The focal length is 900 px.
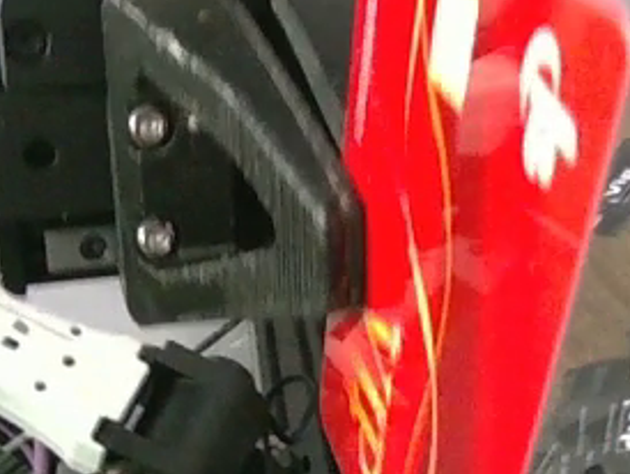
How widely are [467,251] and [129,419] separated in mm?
393

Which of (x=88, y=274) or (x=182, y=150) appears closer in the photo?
(x=182, y=150)

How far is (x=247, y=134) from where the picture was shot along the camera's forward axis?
0.129 m

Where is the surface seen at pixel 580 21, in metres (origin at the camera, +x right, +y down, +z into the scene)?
(0.019, -0.015, 0.063)

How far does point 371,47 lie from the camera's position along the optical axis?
105mm

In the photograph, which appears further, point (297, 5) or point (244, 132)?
point (297, 5)

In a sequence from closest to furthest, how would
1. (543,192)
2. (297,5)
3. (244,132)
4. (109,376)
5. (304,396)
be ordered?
(543,192) < (244,132) < (297,5) < (109,376) < (304,396)

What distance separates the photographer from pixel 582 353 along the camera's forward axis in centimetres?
49.8

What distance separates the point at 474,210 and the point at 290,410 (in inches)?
23.01

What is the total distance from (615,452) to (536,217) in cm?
39.7

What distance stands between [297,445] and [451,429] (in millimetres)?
529

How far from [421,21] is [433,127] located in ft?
0.035

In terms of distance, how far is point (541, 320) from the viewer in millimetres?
75

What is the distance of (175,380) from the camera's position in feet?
1.548

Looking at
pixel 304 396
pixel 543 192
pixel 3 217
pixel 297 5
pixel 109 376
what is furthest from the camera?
pixel 304 396

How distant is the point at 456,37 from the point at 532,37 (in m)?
0.014

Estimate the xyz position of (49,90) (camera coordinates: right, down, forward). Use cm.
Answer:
(-5.2, -2.9, 17.6)

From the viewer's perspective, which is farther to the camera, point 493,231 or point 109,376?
point 109,376

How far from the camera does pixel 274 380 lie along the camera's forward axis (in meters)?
0.697

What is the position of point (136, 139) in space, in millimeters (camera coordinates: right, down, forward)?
(-31, -17, 158)

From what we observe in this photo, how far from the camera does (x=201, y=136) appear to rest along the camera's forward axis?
161 millimetres

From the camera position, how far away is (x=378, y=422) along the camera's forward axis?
0.386 feet

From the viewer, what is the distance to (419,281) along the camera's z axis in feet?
0.327
